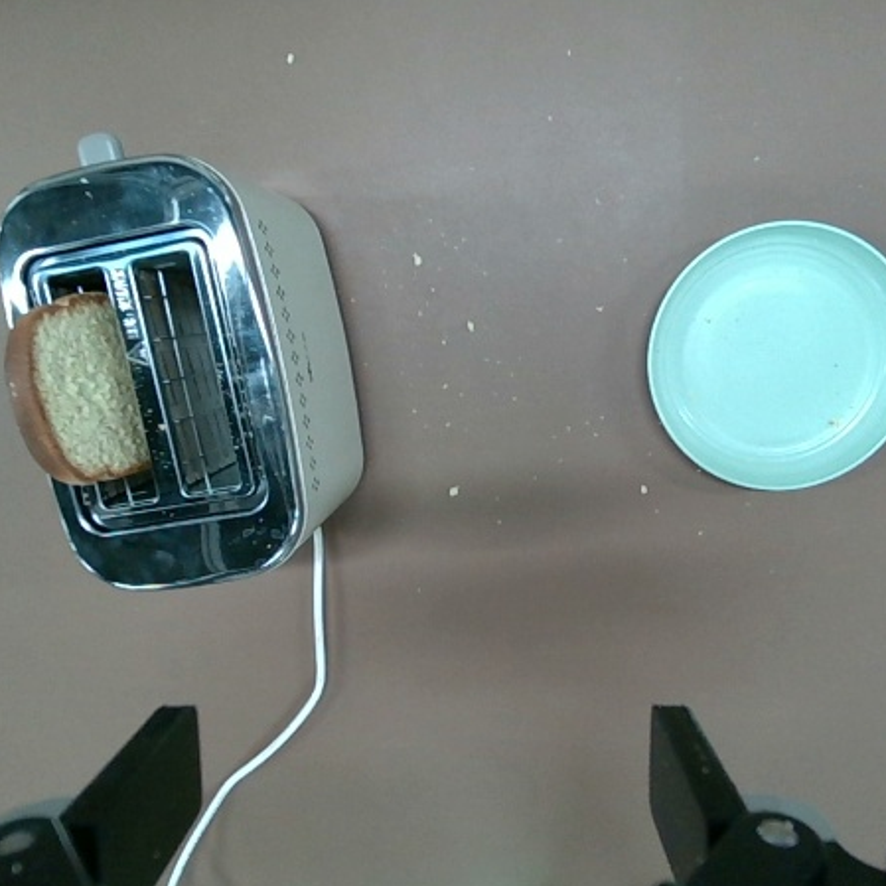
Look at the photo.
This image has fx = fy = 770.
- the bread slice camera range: 0.417 metres.
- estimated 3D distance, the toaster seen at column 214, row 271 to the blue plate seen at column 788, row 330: 0.409 metres.
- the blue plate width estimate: 0.198 metres.
